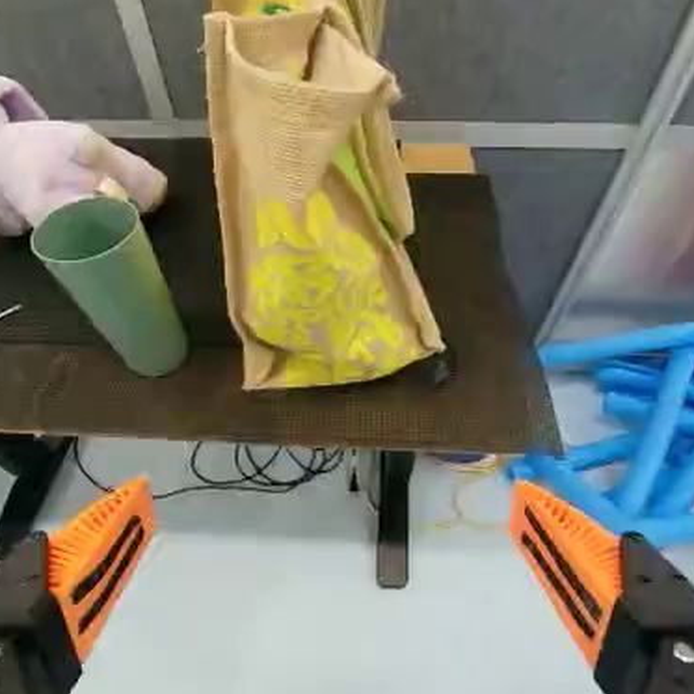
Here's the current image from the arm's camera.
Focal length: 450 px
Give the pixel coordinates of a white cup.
white cup not visible
Looking at the green cup, how wide is it? [centimetres]
8 centimetres
Does this frame include the bag? Yes or no?
yes
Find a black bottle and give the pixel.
no black bottle in this image
